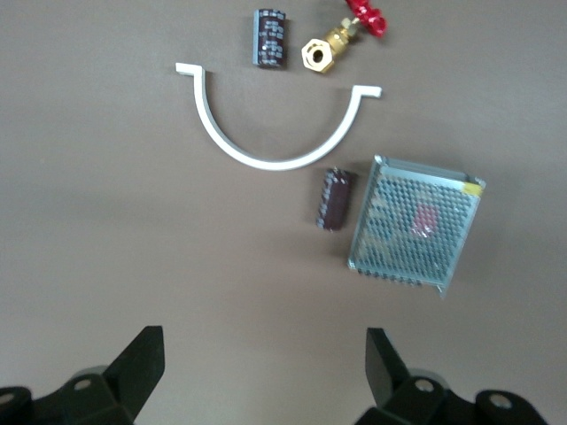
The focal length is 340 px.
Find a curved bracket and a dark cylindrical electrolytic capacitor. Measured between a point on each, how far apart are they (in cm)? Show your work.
Curved bracket: pixel (196, 71), depth ≈ 32.8 cm
Dark cylindrical electrolytic capacitor: pixel (339, 181), depth ≈ 35.2 cm
Offset in the image plane ≈ 17.5 cm
Depth offset = 35.2 − 32.8 = 2.4 cm
Straight-line distance = √(offset in the image plane² + depth offset²) = √(17.5² + 2.4²) = 17.7 cm
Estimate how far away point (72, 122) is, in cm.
37.1
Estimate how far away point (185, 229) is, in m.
0.40
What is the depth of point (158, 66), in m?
0.35
